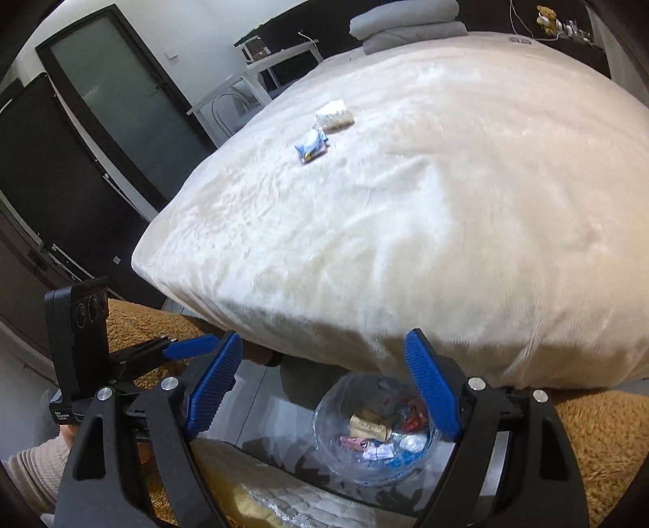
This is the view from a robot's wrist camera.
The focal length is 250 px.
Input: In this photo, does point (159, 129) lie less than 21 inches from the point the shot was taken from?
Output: no
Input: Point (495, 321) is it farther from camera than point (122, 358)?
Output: no
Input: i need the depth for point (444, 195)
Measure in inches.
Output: 7.5 inches
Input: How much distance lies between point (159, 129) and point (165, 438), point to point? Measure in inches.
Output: 69.5 inches
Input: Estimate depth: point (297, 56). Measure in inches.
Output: 57.8 inches
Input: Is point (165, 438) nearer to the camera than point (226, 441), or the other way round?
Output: point (165, 438)
